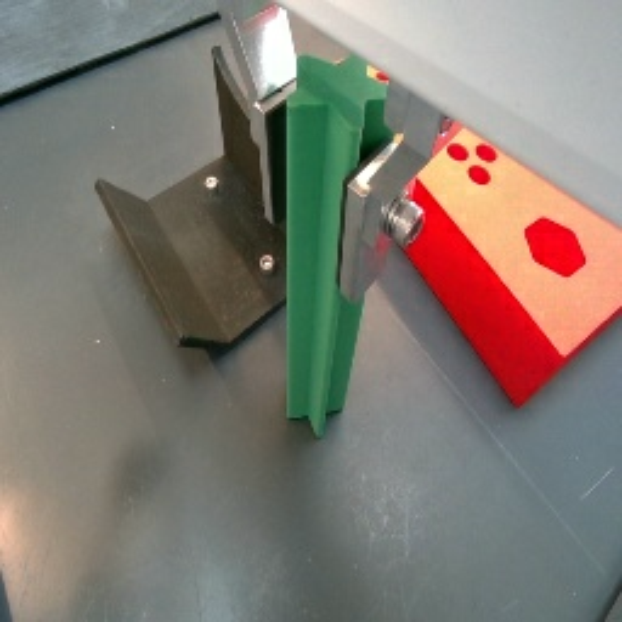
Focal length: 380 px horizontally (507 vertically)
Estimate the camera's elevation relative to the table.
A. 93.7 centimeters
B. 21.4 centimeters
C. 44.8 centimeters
B
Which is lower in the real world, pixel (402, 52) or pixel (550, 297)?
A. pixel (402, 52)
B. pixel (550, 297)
B
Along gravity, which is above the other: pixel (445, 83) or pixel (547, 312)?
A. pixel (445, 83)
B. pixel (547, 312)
A
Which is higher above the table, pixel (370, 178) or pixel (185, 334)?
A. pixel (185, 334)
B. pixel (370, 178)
B
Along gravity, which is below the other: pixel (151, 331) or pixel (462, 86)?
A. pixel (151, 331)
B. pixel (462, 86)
A
